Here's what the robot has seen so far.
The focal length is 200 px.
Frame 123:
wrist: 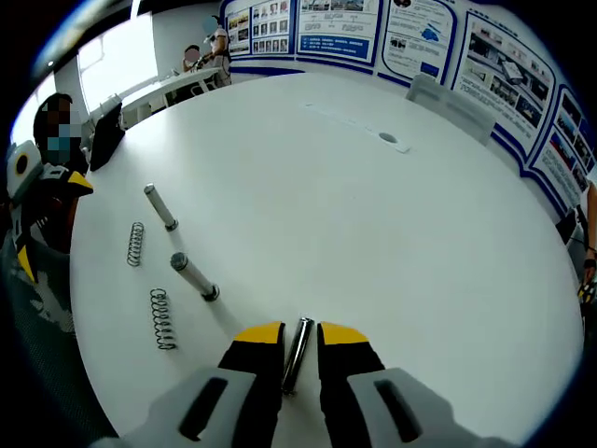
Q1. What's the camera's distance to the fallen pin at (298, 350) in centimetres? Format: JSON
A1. {"answer_cm": 11.9}

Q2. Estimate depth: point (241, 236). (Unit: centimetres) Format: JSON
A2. {"answer_cm": 18.2}

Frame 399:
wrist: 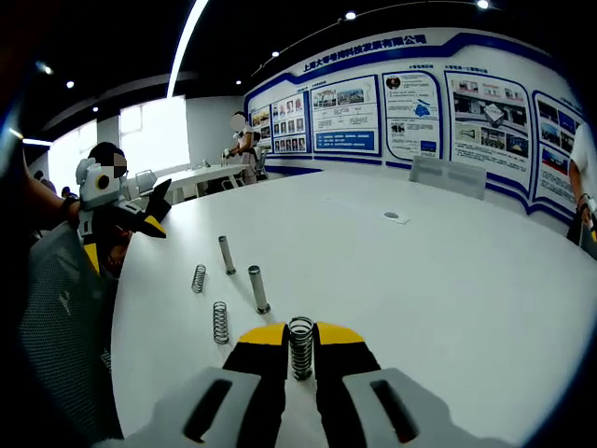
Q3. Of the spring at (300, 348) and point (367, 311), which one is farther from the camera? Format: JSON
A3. {"answer": "point (367, 311)"}

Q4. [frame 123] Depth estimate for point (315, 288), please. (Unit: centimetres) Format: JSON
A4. {"answer_cm": 15.6}

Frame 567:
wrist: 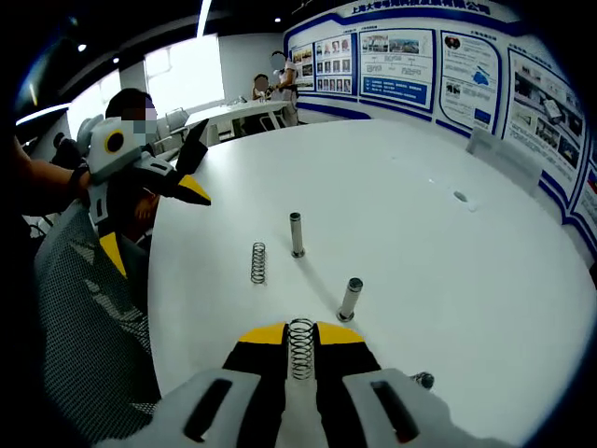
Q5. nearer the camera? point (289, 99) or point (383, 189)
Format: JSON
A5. {"answer": "point (383, 189)"}

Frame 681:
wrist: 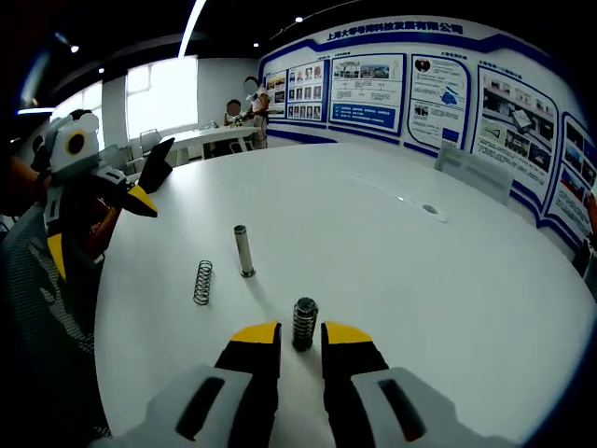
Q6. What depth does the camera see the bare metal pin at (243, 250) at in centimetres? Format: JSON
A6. {"answer_cm": 18.3}

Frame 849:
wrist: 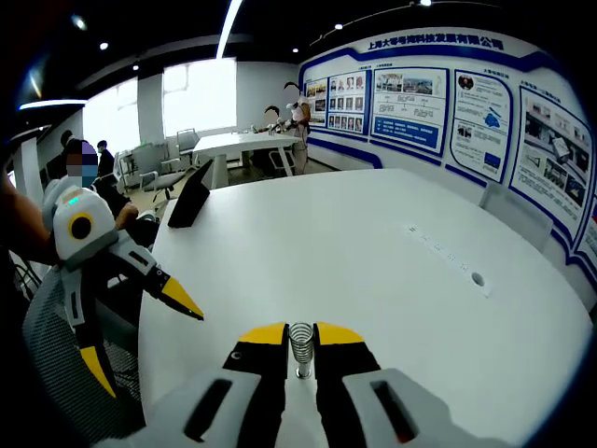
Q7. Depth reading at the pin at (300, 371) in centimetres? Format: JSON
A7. {"answer_cm": 16.5}

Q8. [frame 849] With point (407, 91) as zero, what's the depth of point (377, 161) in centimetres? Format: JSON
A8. {"answer_cm": 88.6}

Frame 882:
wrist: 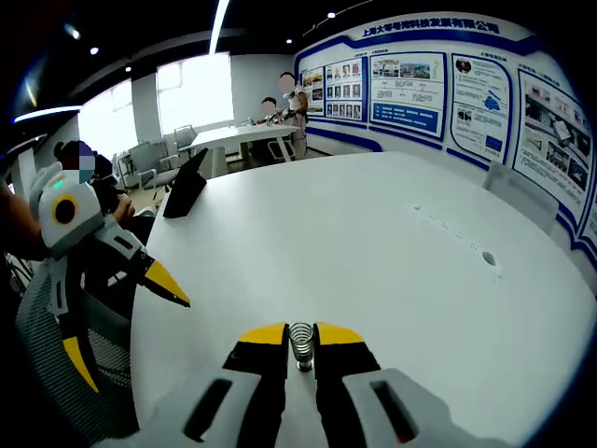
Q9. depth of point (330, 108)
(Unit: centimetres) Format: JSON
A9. {"answer_cm": 304.3}

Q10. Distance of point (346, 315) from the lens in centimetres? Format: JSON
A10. {"answer_cm": 20.8}

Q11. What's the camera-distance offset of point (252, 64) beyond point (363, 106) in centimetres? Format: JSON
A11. {"answer_cm": 70.3}

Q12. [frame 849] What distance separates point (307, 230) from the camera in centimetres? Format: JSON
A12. {"answer_cm": 42.7}

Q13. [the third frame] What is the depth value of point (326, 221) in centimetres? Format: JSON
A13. {"answer_cm": 28.5}

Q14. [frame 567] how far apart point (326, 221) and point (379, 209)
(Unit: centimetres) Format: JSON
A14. {"answer_cm": 9.4}

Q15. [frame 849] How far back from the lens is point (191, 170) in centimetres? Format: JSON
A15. {"answer_cm": 363.8}

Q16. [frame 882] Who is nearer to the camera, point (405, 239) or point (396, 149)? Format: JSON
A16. {"answer": "point (405, 239)"}

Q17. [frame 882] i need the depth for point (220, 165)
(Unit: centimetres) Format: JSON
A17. {"answer_cm": 204.3}

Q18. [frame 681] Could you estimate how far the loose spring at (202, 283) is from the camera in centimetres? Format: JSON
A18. {"answer_cm": 18.6}

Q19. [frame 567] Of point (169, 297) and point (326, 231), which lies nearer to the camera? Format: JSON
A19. {"answer": "point (169, 297)"}

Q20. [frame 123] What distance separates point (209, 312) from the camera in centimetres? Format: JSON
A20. {"answer_cm": 13.7}

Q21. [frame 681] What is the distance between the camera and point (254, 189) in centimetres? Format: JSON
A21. {"answer_cm": 40.4}

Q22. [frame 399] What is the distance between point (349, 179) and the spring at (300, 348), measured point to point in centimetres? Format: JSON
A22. {"answer_cm": 90.3}

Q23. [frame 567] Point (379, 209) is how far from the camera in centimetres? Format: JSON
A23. {"answer_cm": 30.3}

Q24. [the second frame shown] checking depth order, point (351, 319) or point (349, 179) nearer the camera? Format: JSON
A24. {"answer": "point (351, 319)"}

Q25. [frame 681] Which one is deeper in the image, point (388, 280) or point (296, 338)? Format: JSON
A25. {"answer": "point (388, 280)"}

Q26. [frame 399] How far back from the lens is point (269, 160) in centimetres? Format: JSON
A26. {"answer_cm": 400.6}

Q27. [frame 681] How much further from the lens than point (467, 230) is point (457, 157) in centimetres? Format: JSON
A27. {"answer_cm": 37.2}

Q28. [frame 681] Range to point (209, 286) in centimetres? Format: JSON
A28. {"answer_cm": 18.4}

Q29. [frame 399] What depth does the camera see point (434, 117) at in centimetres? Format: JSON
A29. {"answer_cm": 142.5}

